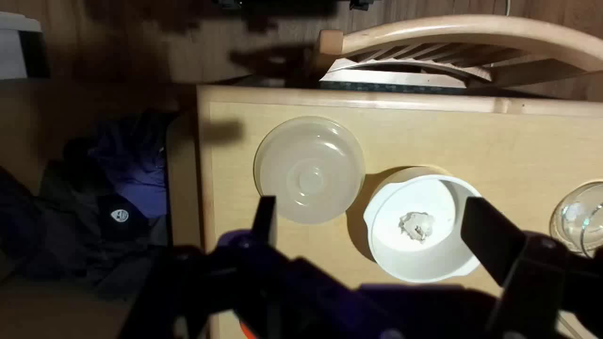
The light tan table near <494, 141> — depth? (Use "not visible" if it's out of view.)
Depth: 0.640 m.
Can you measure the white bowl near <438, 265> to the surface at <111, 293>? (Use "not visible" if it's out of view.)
Just about 0.802 m.
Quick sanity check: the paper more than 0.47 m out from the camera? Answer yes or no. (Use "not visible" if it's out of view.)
Yes.
